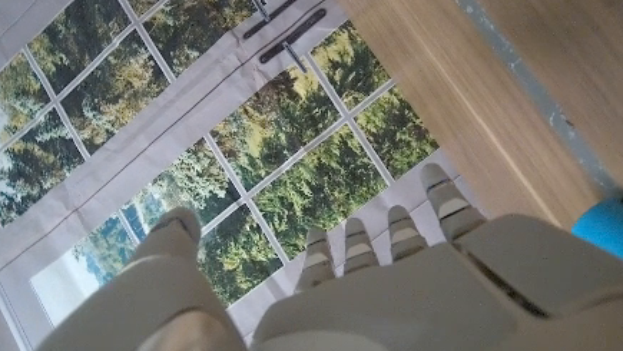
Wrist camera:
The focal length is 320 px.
What's the distance to the spot at pixel (294, 59) from the camera position, in centimetres?
The camera is 50.6 cm from the spot at pixel (294, 59).
What's the distance to the spot at pixel (115, 258) from the camera position, in centimetres?
The camera is 53.4 cm from the spot at pixel (115, 258).
What's the distance to the spot at pixel (587, 52) from the camera position, in centimetres?
The camera is 16.0 cm from the spot at pixel (587, 52).
What's the distance to the spot at pixel (509, 131) from the camera position, in centimetres?
The camera is 26.9 cm from the spot at pixel (509, 131).
What's the distance to the spot at pixel (590, 42) from the camera position, in centimetres?
The camera is 15.5 cm from the spot at pixel (590, 42).
What's the distance to the spot at pixel (98, 128) from the camera position, in centimetres?
The camera is 55.3 cm from the spot at pixel (98, 128).
